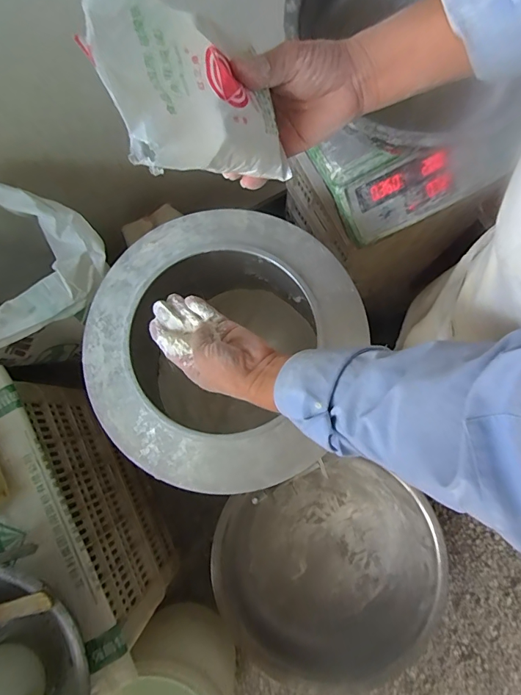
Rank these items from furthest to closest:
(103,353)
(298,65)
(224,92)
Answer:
1. (103,353)
2. (298,65)
3. (224,92)

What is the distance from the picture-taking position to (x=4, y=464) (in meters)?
0.628

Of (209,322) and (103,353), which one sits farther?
(103,353)

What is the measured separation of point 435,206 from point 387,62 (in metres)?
0.354

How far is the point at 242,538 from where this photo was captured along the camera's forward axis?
3.763ft

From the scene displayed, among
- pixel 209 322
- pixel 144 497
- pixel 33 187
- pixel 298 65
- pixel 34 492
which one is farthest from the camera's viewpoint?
pixel 144 497

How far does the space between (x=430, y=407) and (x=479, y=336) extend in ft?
0.506

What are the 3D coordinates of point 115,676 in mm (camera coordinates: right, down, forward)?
(-208, 472, 588)

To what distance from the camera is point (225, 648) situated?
3.383 feet

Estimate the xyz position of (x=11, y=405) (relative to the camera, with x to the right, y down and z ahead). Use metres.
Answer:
(-0.389, 0.091, 0.638)

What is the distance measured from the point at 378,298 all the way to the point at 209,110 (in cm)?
108.7

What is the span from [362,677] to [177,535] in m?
0.569

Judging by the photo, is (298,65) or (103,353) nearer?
(298,65)

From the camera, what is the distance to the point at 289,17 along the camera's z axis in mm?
505

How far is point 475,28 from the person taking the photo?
1.001 ft

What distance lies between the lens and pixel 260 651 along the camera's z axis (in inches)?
40.58

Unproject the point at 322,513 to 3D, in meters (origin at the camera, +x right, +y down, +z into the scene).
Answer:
(0.177, 0.472, 1.165)

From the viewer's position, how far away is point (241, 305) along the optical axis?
2.542ft

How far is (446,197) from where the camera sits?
2.104 ft

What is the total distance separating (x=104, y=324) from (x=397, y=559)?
1040 mm

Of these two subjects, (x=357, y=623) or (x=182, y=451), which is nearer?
(x=182, y=451)

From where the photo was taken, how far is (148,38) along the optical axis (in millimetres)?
244

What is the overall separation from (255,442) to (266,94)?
13.57 inches
